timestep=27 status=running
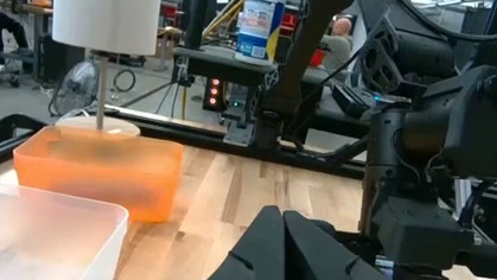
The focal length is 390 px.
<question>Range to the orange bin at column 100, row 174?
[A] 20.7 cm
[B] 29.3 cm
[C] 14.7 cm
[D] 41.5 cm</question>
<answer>D</answer>
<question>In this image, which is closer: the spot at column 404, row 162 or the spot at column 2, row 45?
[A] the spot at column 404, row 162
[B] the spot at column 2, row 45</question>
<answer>A</answer>
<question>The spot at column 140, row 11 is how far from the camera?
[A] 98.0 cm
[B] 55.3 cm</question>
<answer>B</answer>
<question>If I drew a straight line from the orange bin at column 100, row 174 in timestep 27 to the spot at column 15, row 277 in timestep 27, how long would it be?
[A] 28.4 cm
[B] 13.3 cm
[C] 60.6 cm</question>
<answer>B</answer>
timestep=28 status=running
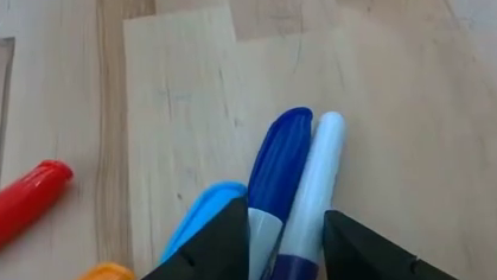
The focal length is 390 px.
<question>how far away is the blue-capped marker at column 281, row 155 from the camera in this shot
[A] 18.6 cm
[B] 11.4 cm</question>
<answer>B</answer>
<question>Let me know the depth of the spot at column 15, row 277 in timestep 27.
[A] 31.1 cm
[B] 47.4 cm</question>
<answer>A</answer>
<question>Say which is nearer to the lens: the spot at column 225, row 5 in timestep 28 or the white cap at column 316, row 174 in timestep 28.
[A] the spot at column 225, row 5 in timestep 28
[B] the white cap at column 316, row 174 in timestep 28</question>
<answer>B</answer>
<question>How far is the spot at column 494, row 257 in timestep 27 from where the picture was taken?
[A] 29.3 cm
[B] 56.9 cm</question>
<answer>A</answer>
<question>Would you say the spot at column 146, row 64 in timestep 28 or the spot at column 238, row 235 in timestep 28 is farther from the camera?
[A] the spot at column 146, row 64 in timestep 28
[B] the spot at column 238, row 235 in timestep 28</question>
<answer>A</answer>
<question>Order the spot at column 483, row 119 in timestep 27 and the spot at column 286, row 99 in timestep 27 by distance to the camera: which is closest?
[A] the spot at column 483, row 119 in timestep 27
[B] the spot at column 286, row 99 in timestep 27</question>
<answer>A</answer>
